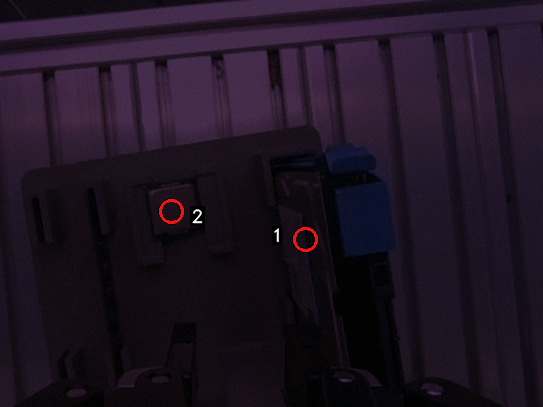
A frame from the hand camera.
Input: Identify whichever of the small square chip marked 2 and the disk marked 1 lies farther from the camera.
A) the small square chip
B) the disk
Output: A
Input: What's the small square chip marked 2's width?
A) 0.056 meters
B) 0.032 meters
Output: B
